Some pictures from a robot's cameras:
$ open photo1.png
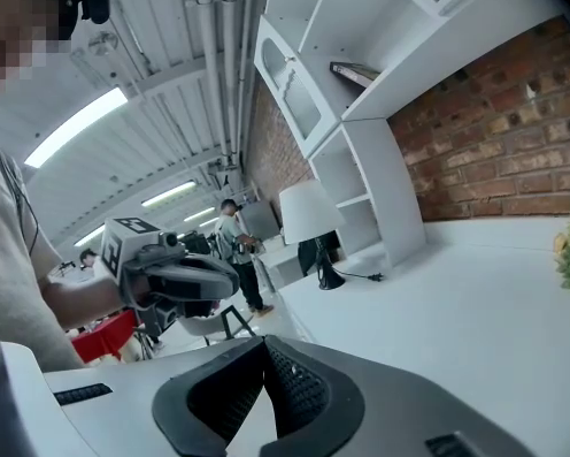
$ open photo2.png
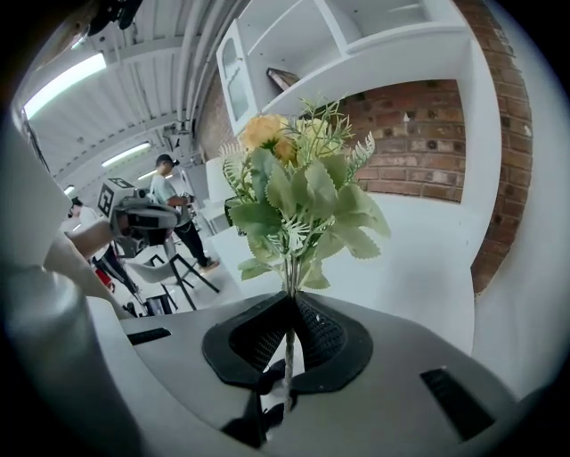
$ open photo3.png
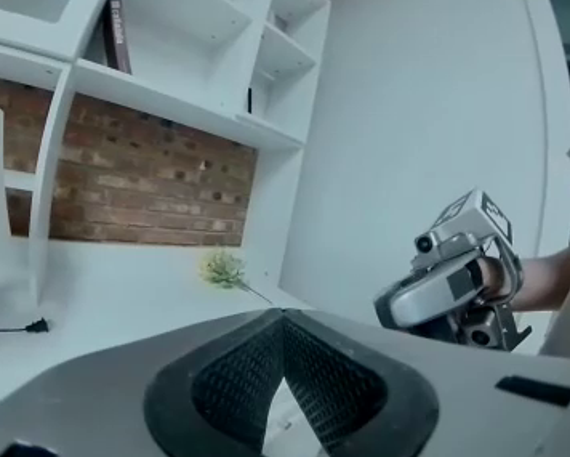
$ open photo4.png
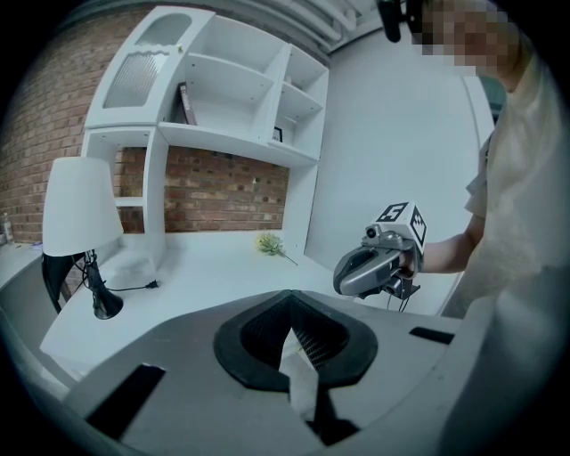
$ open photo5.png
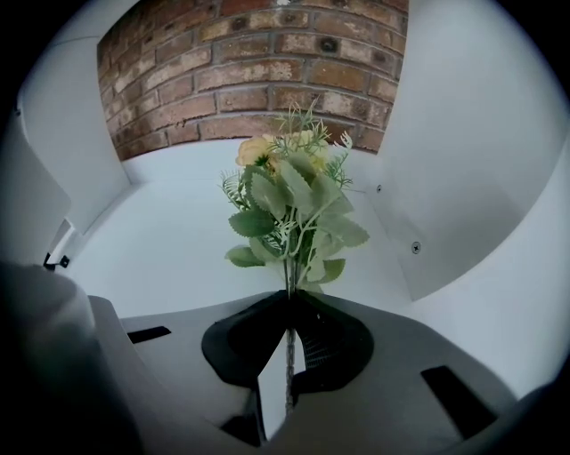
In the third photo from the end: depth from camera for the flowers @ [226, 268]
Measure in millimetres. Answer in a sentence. The depth is 764 millimeters.
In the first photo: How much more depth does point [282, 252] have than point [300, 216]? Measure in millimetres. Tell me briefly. About 1255 millimeters further away.
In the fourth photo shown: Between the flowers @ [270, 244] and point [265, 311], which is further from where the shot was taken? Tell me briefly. The flowers @ [270, 244].
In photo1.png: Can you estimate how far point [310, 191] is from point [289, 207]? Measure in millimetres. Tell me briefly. About 83 millimeters apart.
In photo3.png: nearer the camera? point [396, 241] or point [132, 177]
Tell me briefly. point [132, 177]
